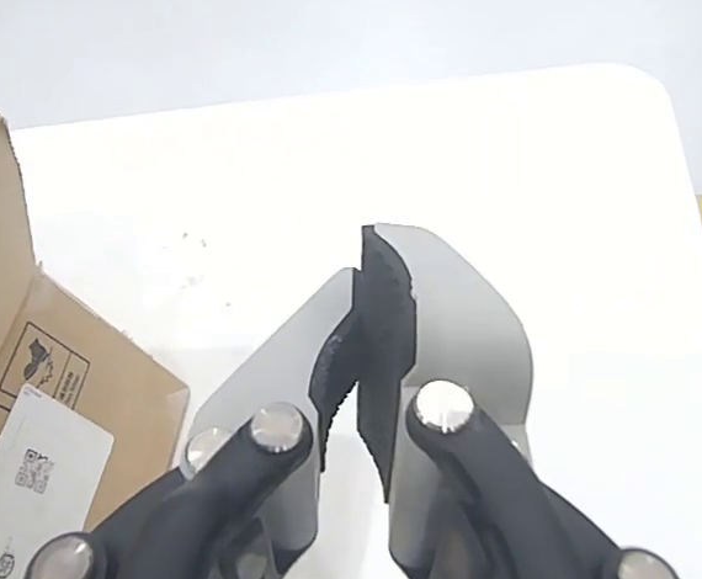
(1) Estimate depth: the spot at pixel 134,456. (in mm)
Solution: 314 millimetres
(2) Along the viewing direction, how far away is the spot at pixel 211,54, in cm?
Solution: 158.3 centimetres
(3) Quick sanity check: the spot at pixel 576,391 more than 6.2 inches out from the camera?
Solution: yes
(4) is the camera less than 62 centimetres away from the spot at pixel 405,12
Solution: no
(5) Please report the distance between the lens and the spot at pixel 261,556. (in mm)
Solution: 86 millimetres
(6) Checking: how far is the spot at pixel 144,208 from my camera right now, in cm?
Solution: 47.3 centimetres
